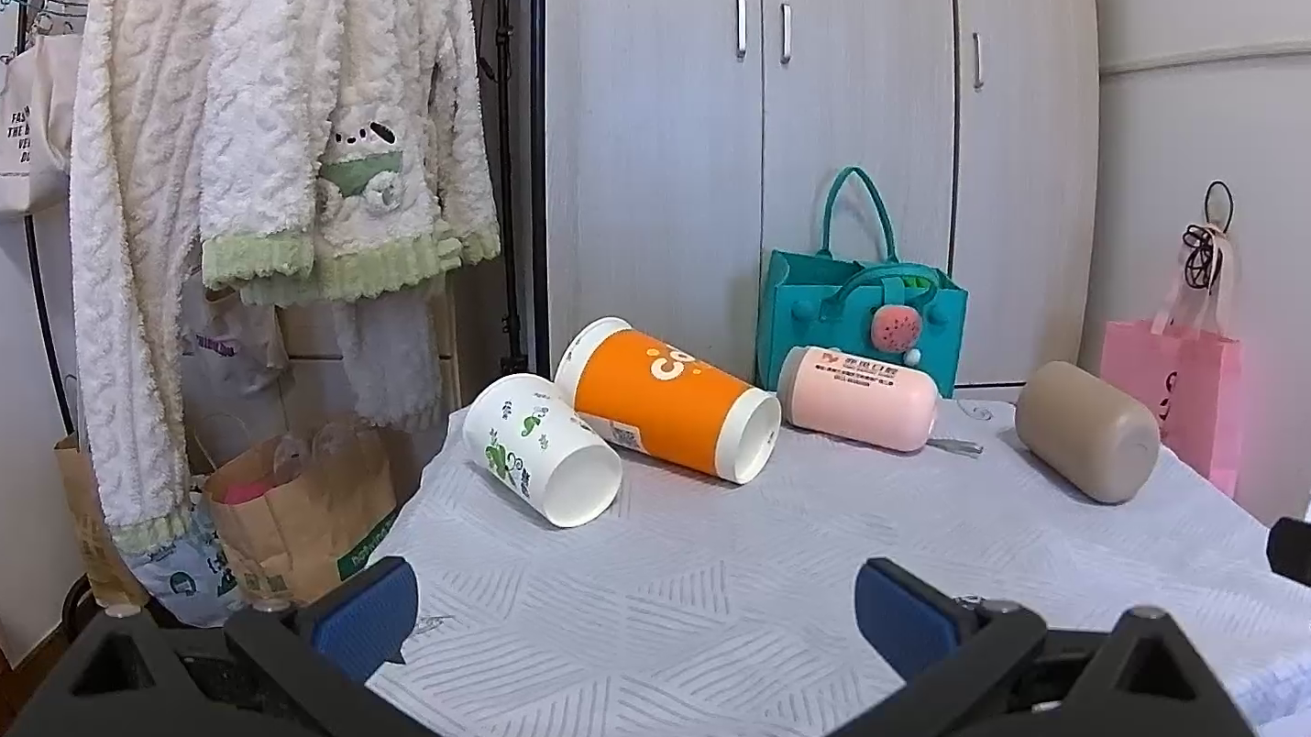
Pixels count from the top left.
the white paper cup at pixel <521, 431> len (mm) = 101
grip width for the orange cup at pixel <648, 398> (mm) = 70
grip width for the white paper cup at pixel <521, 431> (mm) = 57
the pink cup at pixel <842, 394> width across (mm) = 59
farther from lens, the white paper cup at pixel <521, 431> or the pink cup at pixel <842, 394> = pink cup
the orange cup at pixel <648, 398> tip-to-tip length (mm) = 155
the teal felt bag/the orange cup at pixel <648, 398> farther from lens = teal felt bag
